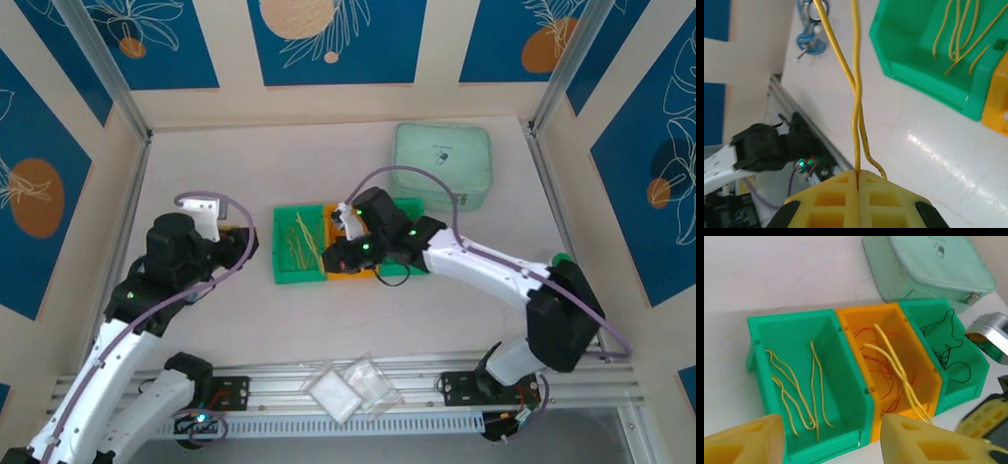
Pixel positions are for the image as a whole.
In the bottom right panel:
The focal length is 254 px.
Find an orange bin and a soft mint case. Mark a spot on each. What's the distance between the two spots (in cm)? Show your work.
Orange bin: pixel (924, 359), depth ≈ 36.8 cm
Soft mint case: pixel (924, 253), depth ≈ 51.2 cm
Offset across the image ≈ 20.8 cm
Depth offset = 51.2 − 36.8 = 14.4 cm
Total distance = √(offset across the image² + depth offset²) = √(20.8² + 14.4²) = 25.3 cm
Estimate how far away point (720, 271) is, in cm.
41.4
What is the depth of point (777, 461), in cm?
8.5
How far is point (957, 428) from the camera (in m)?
0.215
